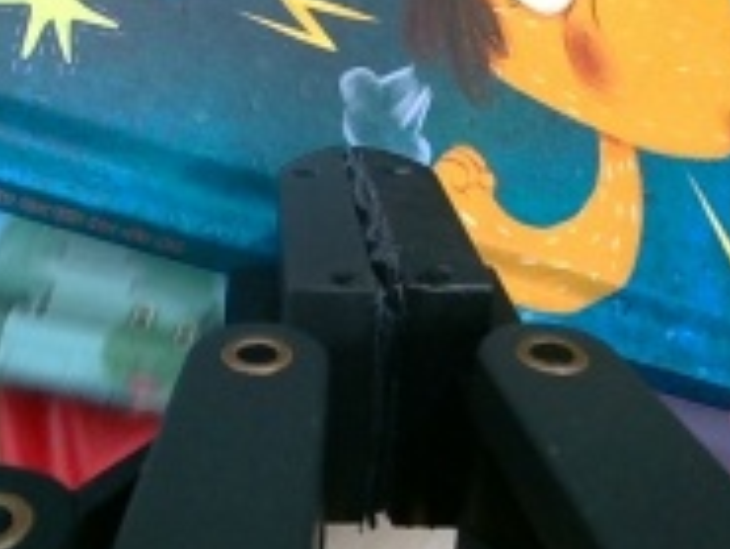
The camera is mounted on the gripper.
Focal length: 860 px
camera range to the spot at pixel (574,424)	0.07 metres
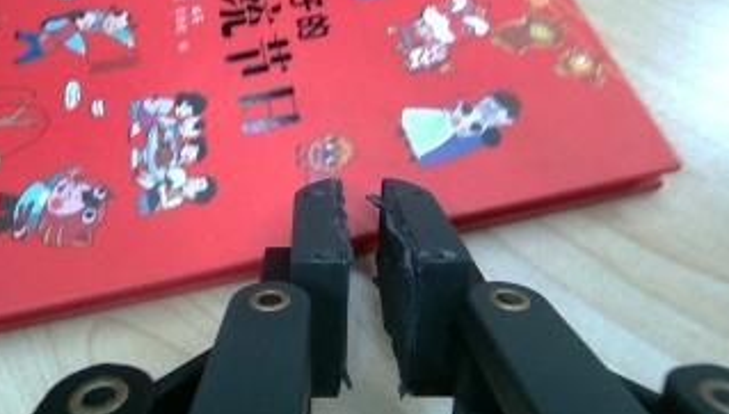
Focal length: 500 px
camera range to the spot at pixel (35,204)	0.11 metres
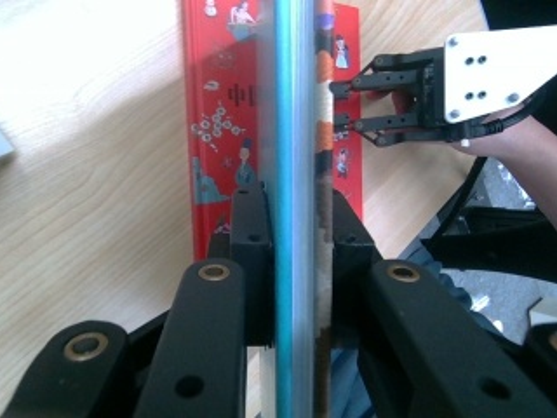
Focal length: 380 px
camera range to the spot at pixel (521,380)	0.05 metres
